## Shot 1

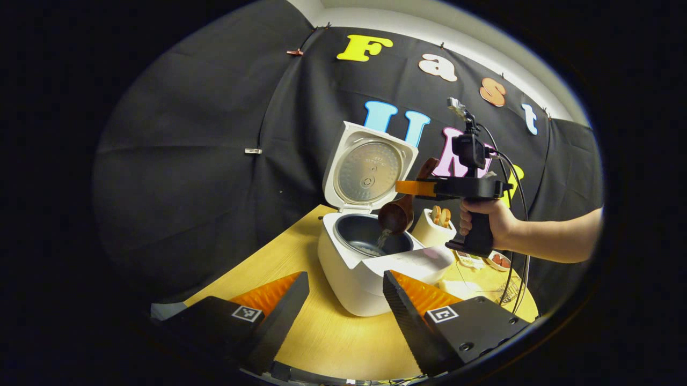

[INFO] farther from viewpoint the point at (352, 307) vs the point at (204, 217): point at (204, 217)
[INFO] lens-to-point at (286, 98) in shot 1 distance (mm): 742
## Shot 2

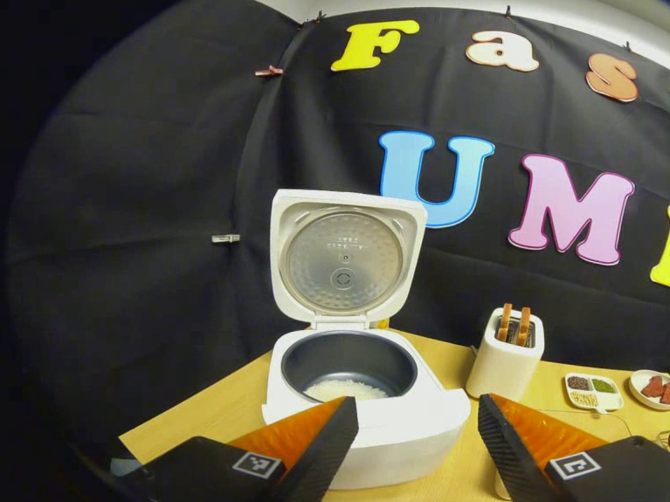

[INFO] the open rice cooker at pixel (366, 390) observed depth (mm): 439
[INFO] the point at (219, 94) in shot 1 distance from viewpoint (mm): 423
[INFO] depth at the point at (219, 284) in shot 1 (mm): 256
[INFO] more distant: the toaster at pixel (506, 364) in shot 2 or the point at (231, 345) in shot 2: point at (231, 345) in shot 2
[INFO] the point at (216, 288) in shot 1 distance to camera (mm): 242
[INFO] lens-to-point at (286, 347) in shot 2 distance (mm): 423
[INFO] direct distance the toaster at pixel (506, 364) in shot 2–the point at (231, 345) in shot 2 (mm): 948
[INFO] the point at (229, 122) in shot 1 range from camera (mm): 558
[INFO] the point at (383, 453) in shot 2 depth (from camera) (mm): 198
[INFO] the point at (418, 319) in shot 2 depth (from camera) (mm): 789
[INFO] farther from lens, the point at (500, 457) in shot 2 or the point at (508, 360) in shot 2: point at (508, 360) in shot 2
